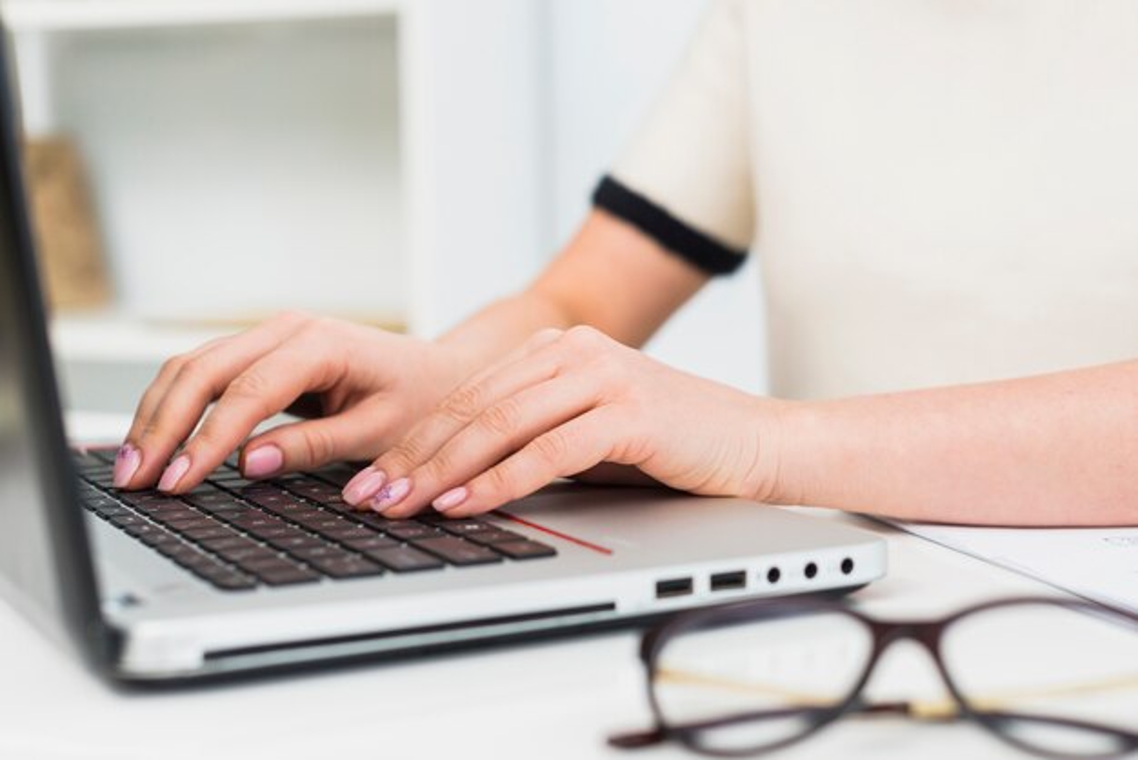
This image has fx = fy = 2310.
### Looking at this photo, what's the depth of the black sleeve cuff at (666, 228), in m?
1.212

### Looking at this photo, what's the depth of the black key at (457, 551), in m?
0.683

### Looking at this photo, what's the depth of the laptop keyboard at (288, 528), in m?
0.729

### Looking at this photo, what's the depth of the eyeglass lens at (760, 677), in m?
0.619

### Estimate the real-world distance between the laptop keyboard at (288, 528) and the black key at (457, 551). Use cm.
7.3

